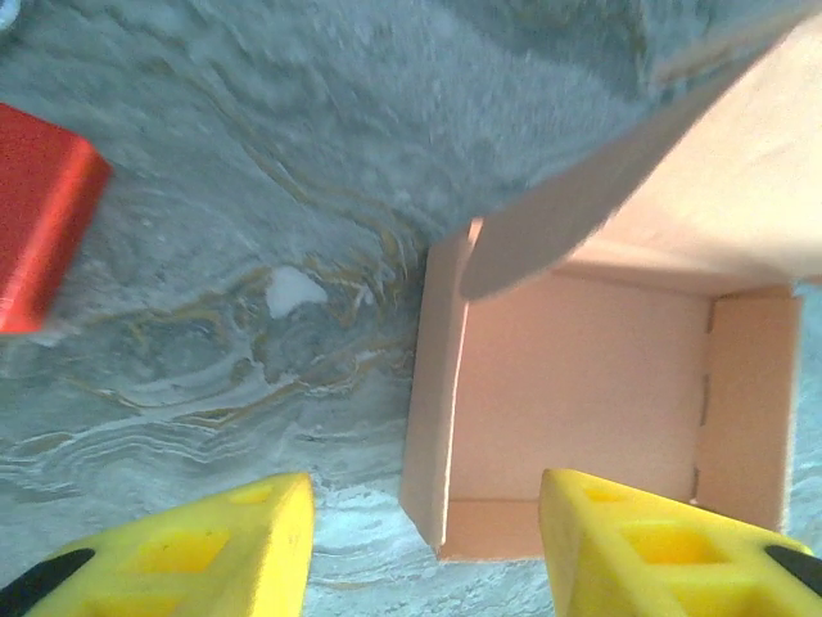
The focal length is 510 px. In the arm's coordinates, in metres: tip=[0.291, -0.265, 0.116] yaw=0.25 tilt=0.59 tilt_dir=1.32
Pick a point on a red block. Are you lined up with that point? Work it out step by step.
Red block: at (55, 174)
Going straight down, the gripper lands at: (341, 419)
Error right in the image ≈ -0.086 m
Error up in the image ≈ 0.077 m
Image right, in the arm's axes = (cos(yaw), sin(yaw)) = (cos(0.25), sin(0.25)) = (0.969, 0.247)
Image up, in the arm's axes = (-sin(yaw), cos(yaw)) = (-0.247, 0.969)
Move = error right × image right + error up × image up = -0.086 × (0.969, 0.247) + 0.077 × (-0.247, 0.969) = (-0.102, 0.053) m
Goal = tip + move = (0.291, -0.265) + (-0.102, 0.053) = (0.189, -0.212) m
Distance to move = √((-0.102)² + 0.053²) = 0.115 m
Lined up (within 0.02 m)? 0.115 ≥ 0.02, so no
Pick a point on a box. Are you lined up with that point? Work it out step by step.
Box: at (623, 352)
Going straight down, the gripper lands at: (341, 419)
Error right in the image ≈ 0.126 m
Error up in the image ≈ 0.025 m
Image right, in the arm's axes = (cos(yaw), sin(yaw)) = (cos(0.25), sin(0.25)) = (0.969, 0.247)
Image up, in the arm's axes = (-sin(yaw), cos(yaw)) = (-0.247, 0.969)
Move = error right × image right + error up × image up = 0.126 × (0.969, 0.247) + 0.025 × (-0.247, 0.969) = (0.116, 0.055) m
Goal = tip + move = (0.291, -0.265) + (0.116, 0.055) = (0.407, -0.210) m
Distance to move = √(0.116² + 0.055²) = 0.128 m
Lined up (within 0.02 m)? 0.128 ≥ 0.02, so no
